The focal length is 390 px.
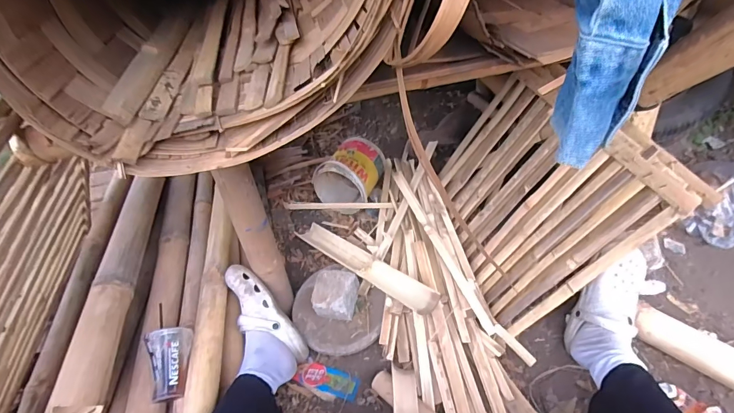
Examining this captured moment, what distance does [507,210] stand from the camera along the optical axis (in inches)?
36.29

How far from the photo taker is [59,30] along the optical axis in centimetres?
50.3

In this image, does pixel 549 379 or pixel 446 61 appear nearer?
pixel 446 61

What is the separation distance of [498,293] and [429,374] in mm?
247

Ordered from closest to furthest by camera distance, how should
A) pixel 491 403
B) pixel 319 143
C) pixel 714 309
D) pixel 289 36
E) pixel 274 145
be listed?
1. pixel 274 145
2. pixel 289 36
3. pixel 491 403
4. pixel 714 309
5. pixel 319 143

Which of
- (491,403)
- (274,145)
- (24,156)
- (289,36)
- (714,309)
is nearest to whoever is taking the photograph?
(274,145)

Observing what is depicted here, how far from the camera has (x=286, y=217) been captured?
1.291 m

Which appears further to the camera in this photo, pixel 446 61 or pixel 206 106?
pixel 446 61

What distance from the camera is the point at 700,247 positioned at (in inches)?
39.73

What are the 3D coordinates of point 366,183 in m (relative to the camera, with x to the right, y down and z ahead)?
(-0.003, -0.072, 1.213)

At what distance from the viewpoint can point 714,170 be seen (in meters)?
1.030

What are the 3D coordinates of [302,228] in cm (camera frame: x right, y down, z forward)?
(-20.5, 7.0, 123.8)

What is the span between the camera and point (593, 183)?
2.506 ft

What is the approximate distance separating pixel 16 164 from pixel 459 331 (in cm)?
89.0

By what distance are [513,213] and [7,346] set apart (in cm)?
105.5

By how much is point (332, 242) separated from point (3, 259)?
0.702m

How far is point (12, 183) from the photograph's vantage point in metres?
0.632

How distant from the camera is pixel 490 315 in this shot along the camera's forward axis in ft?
2.906

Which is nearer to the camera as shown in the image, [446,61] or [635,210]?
[446,61]

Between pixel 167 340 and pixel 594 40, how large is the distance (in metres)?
0.849

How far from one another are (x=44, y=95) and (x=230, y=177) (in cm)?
32.8

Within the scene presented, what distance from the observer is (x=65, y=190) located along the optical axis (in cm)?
91.8

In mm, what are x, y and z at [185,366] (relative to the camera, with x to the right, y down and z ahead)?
(-358, 315, 775)
